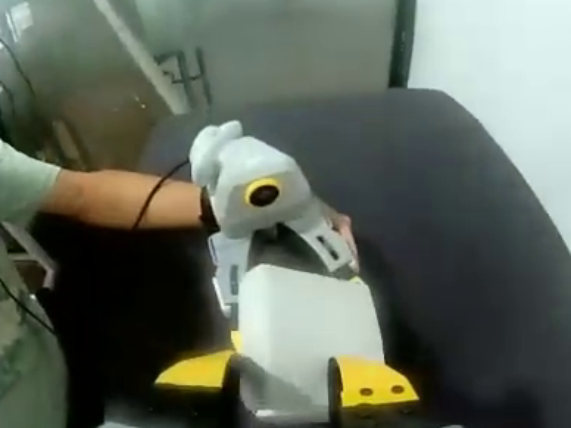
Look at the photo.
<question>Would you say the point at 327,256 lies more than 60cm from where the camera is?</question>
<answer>no</answer>
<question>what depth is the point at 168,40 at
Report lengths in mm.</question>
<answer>about 735mm</answer>
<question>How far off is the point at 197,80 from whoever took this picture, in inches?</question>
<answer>about 33.5in</answer>
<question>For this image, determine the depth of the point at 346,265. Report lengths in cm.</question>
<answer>about 22.8cm</answer>
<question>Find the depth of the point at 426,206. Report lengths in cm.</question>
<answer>about 42.4cm</answer>
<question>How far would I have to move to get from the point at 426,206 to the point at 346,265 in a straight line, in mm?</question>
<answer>about 258mm</answer>
